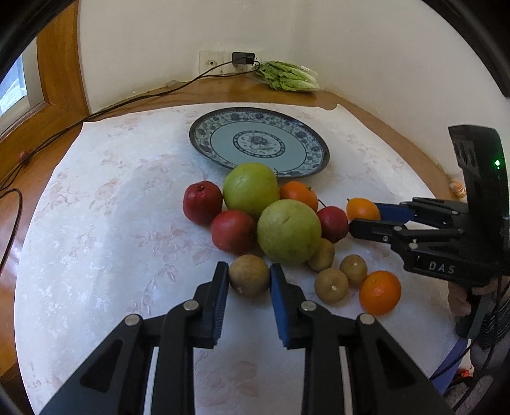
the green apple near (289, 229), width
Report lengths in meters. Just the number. 0.044
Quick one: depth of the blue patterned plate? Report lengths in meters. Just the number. 0.242
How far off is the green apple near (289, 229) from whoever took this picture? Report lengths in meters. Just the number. 0.119
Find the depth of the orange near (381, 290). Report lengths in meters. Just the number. 0.112
